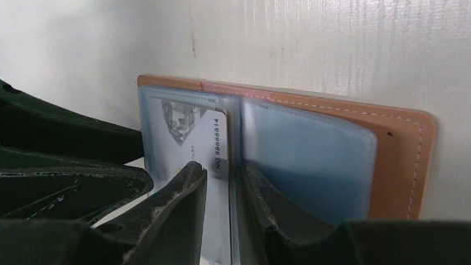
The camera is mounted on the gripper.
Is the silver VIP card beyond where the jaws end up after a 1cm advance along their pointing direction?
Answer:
Yes
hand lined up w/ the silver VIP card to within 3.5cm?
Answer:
Yes
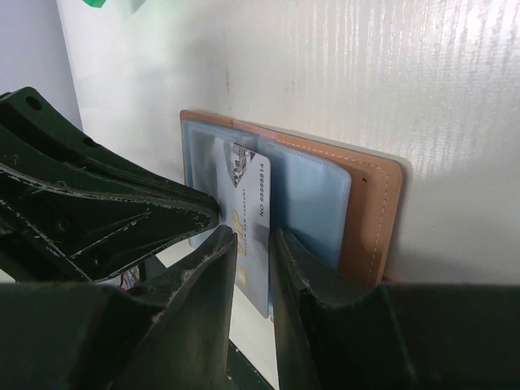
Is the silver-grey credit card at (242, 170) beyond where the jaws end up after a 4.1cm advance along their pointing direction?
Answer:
No
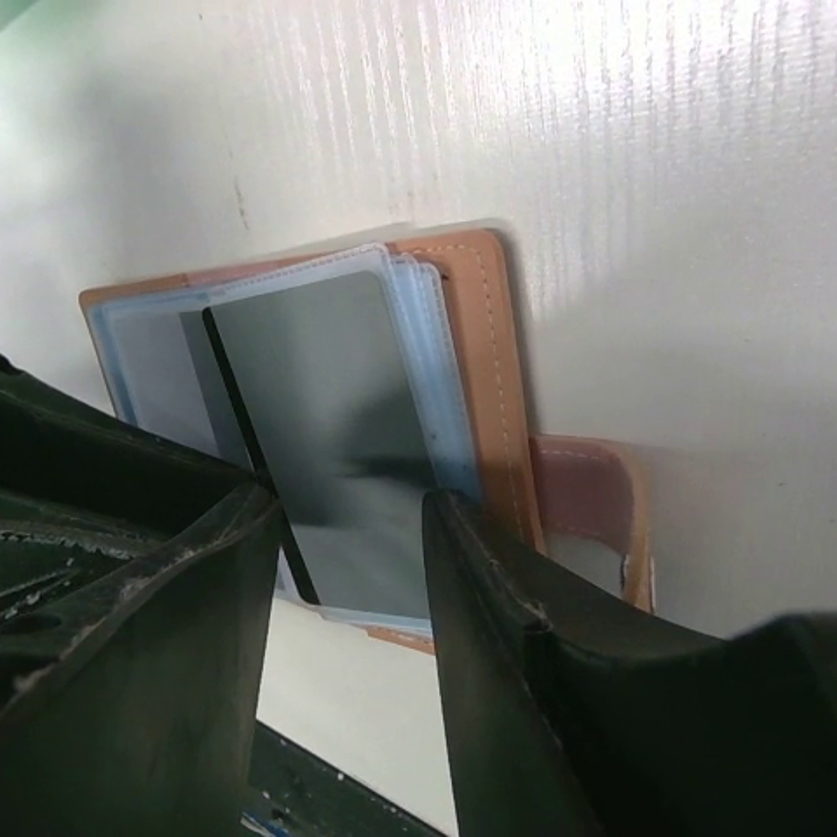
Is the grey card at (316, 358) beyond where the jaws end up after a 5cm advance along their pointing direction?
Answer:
No
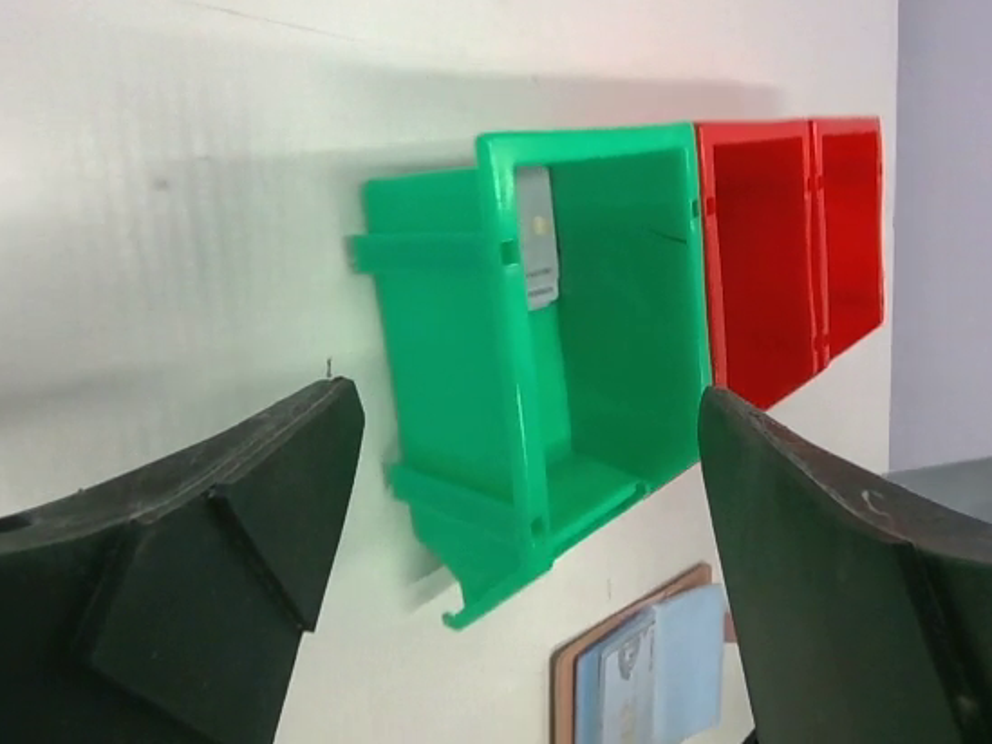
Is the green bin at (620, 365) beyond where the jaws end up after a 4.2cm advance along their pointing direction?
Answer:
Yes
